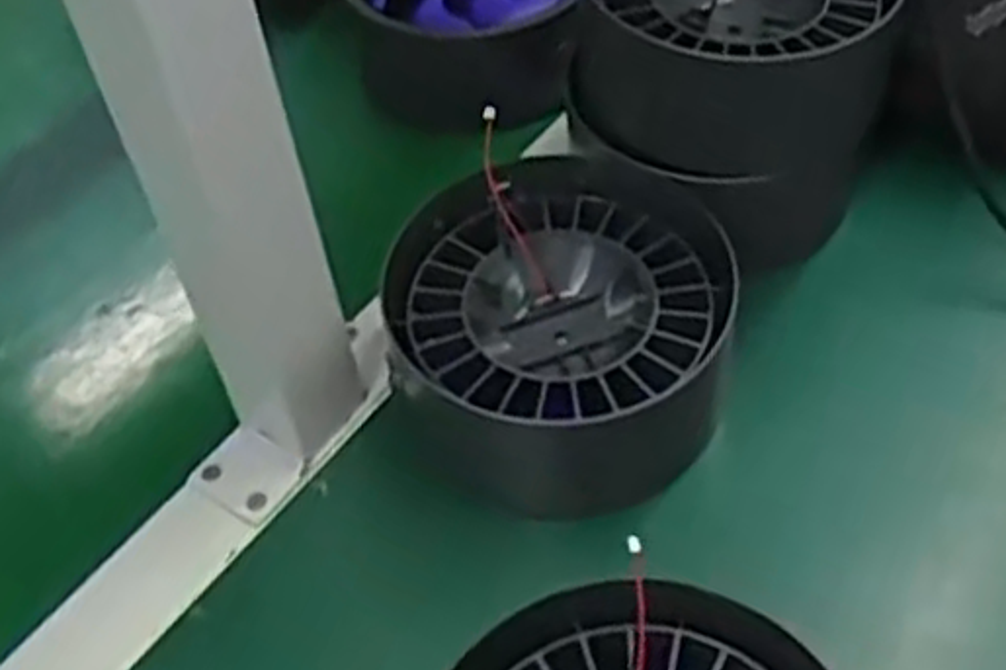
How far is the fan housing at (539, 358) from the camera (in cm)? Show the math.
Edge pixels: (381, 309), (738, 309)
Real size ≈ 14.8 cm
Size in the image = 738 - 381 = 357 px
Focal length ≈ 1220 px
Distance = focal length · real size / size in the image = 1220 · 14.8 / 357 = 50.6 cm
